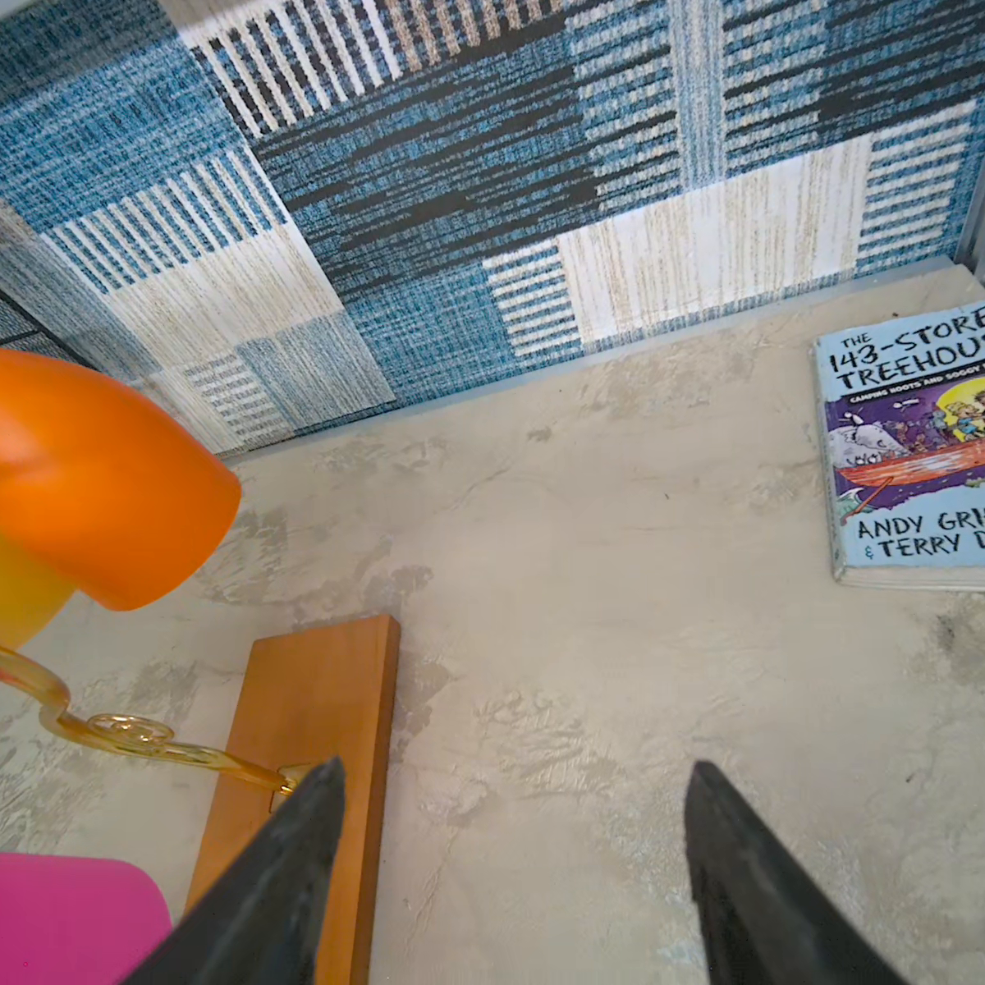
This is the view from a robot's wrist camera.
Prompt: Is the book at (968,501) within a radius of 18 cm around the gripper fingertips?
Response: Nope

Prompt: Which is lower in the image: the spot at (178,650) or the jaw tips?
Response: The jaw tips

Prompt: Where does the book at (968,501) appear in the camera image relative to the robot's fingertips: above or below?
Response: Above

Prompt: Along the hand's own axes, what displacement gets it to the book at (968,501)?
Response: 26.3 cm to the right, 6.3 cm down, 22.6 cm forward

